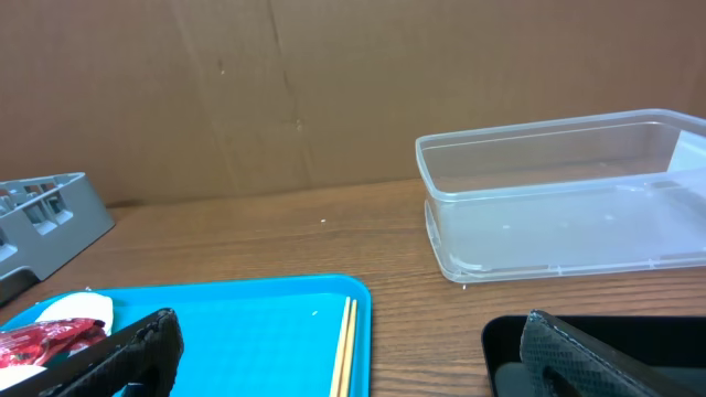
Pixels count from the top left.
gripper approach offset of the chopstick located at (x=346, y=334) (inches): 6.7
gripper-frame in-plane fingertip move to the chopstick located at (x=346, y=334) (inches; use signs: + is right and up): (-0.1, -7.0)
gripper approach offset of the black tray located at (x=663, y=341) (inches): 4.5
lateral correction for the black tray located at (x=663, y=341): right
